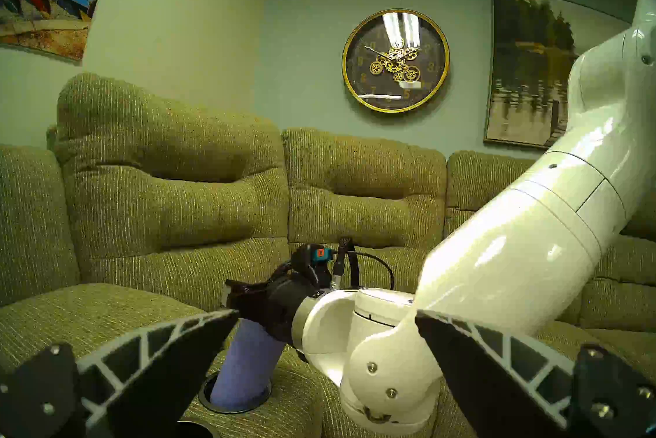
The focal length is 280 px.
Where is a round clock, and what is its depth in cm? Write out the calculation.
Location: (394, 59)
Opposite edges: (342, 61), (449, 61)
Apparent span = 449 - 342 = 107 px
Actual span ≈ 59.0 cm
Depth = focal length × actual span / apparent span = 280 × 59.0 / 107 = 154.4 cm
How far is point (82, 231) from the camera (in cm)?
59.7
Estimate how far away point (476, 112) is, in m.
1.440
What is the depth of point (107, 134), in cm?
60.9
